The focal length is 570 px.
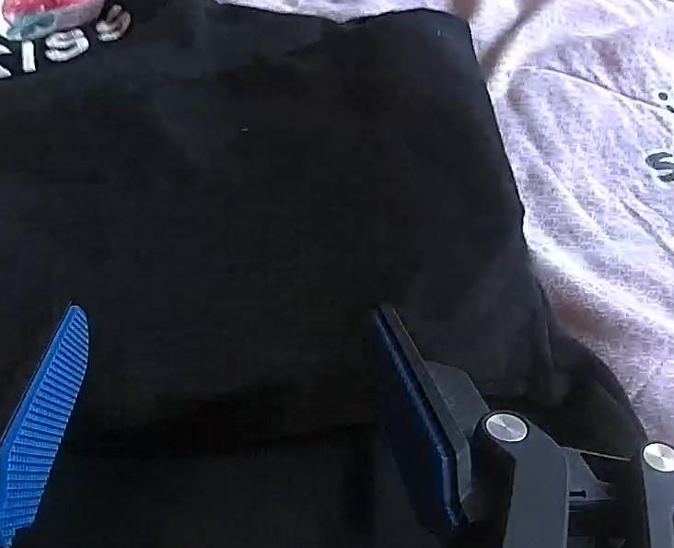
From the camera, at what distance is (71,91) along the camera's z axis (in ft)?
0.664

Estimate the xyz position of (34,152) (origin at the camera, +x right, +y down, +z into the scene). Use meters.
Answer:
(-0.112, -0.043, 0.186)

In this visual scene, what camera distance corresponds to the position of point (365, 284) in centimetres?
16.6

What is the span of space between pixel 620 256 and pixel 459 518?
142mm

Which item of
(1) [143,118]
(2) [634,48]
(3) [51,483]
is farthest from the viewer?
(2) [634,48]

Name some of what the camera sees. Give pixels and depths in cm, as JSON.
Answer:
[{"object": "pink bedsheet", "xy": [644, 13], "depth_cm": 26.7}, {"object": "black sweater", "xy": [183, 215], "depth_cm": 17.9}]

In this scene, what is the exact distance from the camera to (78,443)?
140 mm

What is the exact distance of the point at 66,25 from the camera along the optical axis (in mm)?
238

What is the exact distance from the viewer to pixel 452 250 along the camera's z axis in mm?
167

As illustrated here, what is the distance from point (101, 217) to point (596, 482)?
0.162 m

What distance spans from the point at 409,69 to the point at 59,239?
5.51 inches

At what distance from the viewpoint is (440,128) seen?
0.188 metres

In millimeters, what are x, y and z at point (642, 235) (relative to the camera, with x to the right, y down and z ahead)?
(115, -9, 189)

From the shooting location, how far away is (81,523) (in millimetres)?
128

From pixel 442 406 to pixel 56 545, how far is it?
0.106 meters

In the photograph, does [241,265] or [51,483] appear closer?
[51,483]

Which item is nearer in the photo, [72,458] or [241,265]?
[72,458]

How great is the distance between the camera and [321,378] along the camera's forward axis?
0.503ft
